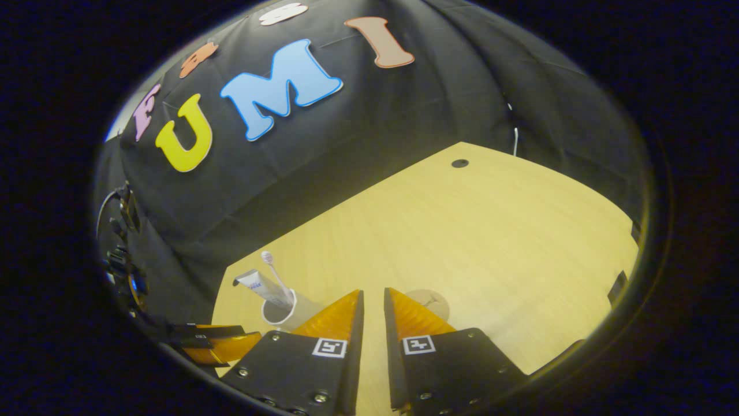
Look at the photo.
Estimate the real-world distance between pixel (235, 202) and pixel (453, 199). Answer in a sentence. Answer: A string stretched from pixel (235, 202) to pixel (453, 199) would measure 74.0 cm.
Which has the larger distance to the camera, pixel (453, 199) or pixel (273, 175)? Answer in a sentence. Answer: Comparing how far pixel (453, 199) and pixel (273, 175) are from the camera, the farther is pixel (273, 175).
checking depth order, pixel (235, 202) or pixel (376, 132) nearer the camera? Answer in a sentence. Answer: In this photo, of pixel (235, 202) and pixel (376, 132), the one closer to the camera is pixel (376, 132).
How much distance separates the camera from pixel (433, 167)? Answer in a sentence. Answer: The camera depth at pixel (433, 167) is 55.7 cm.
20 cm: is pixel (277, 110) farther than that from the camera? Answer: yes
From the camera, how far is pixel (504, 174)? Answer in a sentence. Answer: The depth of pixel (504, 174) is 36.5 cm.
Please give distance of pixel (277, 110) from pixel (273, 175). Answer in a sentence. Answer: From pixel (277, 110) to pixel (273, 175) it is 24.9 cm.
